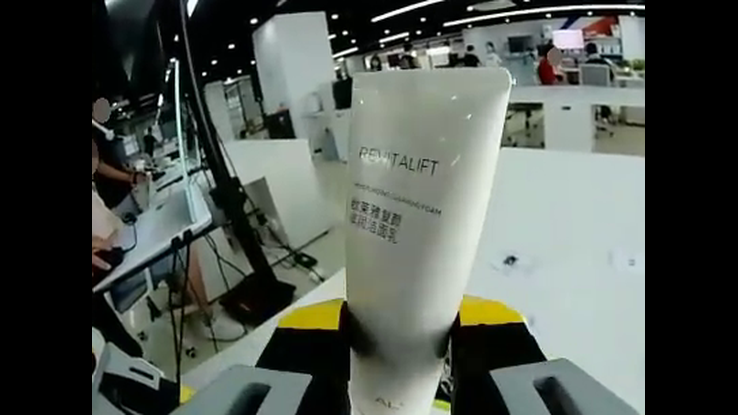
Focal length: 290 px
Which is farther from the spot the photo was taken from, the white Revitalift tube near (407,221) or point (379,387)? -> Point (379,387) is the farther one.
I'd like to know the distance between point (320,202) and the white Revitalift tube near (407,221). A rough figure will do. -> approx 214 cm
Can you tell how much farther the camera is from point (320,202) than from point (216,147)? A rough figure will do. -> Depth difference is 164 cm.
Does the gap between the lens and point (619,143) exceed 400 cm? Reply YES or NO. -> NO
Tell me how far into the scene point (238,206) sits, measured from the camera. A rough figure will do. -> The camera is 60 cm from point (238,206).
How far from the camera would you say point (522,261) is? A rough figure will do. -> I'd estimate 43 cm.
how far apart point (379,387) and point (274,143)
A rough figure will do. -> They're about 230 cm apart.
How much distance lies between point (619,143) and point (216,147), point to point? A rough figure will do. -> Best guess: 382 cm.
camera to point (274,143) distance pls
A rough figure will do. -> Approximately 219 cm.
